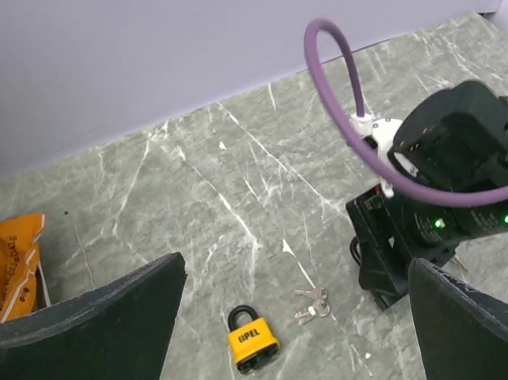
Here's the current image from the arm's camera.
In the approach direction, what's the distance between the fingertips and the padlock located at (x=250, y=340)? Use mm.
82
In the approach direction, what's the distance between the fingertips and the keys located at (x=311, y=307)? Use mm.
131
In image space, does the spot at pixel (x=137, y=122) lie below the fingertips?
nope
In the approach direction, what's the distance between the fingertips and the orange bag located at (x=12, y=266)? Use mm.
135
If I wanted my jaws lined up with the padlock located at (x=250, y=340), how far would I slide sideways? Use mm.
left 59
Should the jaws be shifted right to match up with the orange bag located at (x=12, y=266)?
nope
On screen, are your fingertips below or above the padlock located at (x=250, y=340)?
above
